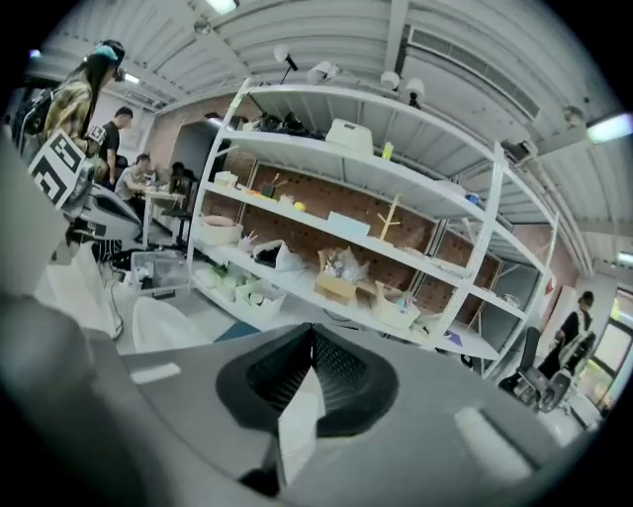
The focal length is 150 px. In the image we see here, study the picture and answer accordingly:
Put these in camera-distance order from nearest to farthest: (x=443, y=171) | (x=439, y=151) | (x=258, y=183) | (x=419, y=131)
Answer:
(x=419, y=131), (x=439, y=151), (x=443, y=171), (x=258, y=183)

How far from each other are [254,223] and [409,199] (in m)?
1.53

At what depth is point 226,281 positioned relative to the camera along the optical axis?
3.648ft

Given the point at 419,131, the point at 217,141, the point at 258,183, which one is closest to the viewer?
the point at 419,131

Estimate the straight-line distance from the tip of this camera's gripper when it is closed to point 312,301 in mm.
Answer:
789

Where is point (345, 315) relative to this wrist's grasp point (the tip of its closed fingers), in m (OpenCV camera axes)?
(0.194, 0.330, 0.717)

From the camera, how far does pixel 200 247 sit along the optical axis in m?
1.78

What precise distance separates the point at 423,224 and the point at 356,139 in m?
1.03

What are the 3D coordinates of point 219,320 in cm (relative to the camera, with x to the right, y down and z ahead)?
(-75.4, 55.9, 100.8)

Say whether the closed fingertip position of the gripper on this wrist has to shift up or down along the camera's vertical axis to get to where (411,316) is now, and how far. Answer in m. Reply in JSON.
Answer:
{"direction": "down", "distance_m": 0.328}

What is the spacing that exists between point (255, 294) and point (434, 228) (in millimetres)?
1650

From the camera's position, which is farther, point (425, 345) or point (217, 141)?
point (217, 141)

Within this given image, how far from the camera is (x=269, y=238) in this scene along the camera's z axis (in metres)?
1.58

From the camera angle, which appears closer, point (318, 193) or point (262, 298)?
point (262, 298)

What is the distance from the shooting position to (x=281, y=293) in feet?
3.86

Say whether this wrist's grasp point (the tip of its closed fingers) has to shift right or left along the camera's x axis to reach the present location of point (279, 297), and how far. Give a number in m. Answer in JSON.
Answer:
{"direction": "left", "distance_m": 0.274}

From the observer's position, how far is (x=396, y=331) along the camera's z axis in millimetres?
753

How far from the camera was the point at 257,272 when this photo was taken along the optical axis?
930 mm

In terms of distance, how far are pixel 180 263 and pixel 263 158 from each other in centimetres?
122.7

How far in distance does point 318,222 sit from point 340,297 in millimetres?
451

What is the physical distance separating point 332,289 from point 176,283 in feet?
3.73

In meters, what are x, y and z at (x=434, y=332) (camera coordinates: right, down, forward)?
(0.746, 0.506, 0.702)

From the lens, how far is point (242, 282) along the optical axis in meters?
1.13

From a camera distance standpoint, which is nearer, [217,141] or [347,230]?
[347,230]

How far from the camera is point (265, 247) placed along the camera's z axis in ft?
3.38

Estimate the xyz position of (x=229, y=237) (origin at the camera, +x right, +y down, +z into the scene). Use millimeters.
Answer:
(-664, -103, 1089)

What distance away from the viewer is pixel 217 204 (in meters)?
1.69
